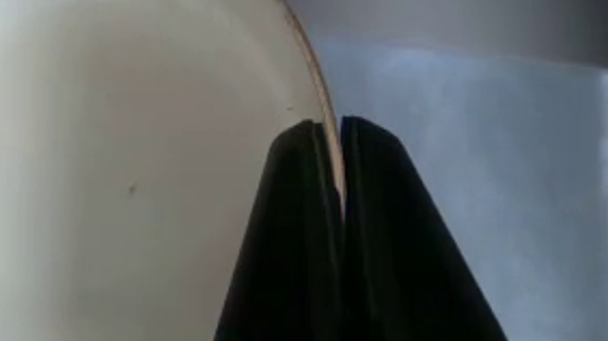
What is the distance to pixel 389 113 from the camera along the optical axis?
76.9 centimetres

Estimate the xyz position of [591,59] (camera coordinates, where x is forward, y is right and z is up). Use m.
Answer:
(0.657, 0.265, 0.103)

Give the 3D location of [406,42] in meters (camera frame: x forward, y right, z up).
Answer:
(0.690, 0.099, 0.125)

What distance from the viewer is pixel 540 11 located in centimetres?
66.6

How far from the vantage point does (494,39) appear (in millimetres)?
675

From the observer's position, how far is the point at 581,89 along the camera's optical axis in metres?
0.738

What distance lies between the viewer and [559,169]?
2.422 feet

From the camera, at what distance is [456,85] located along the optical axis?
0.759 m

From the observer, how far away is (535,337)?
0.738 meters

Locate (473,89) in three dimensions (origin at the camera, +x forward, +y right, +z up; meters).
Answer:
(0.756, 0.179, 0.086)

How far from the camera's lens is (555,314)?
28.98 inches

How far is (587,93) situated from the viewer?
73.6 cm
